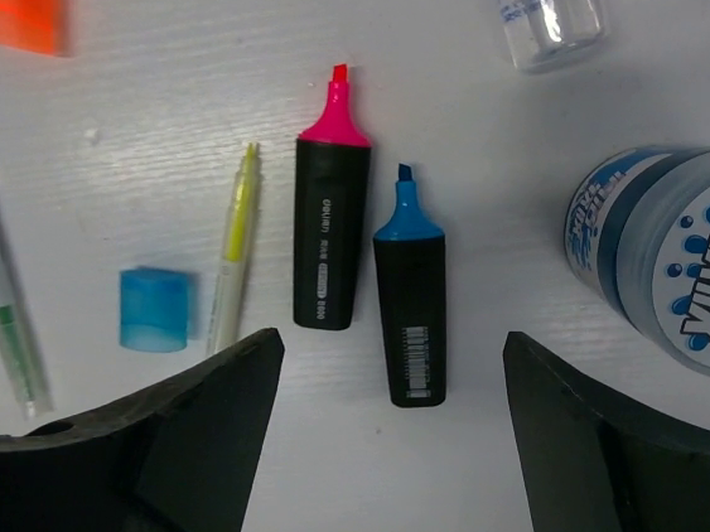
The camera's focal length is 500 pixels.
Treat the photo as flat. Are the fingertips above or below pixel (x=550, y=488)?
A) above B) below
A)
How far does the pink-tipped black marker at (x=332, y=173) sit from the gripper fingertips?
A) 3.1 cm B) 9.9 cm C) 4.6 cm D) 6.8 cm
D)
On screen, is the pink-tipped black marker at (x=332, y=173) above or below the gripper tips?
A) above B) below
A)
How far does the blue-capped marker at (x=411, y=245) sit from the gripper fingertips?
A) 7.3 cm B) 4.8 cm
B)
